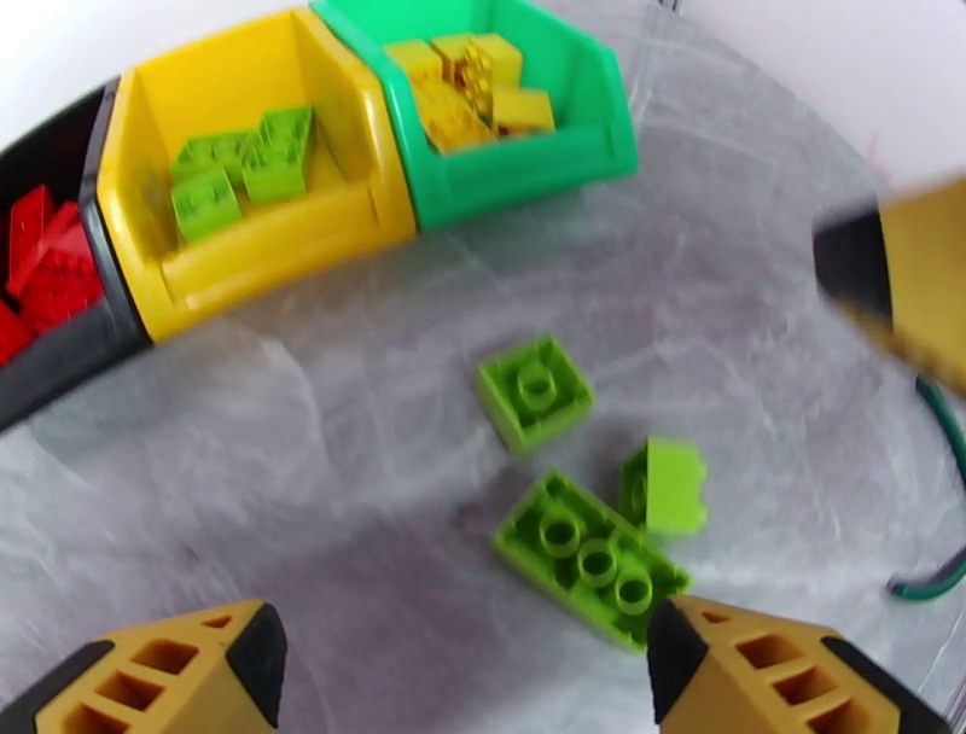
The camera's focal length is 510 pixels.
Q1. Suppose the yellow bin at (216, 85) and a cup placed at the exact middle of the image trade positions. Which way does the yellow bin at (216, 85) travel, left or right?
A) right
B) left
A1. A

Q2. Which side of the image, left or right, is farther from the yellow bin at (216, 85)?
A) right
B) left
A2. A

